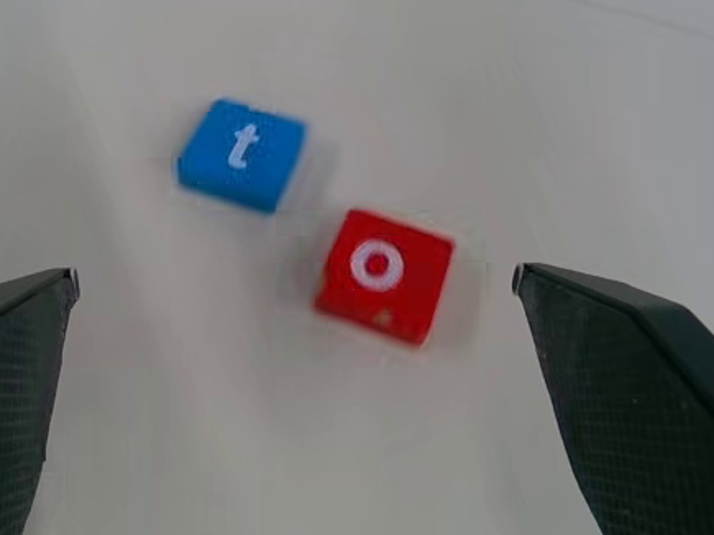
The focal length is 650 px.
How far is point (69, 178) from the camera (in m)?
0.207
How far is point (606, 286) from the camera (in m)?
0.085
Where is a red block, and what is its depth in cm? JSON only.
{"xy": [386, 268], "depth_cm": 17.4}
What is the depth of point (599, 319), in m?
0.079
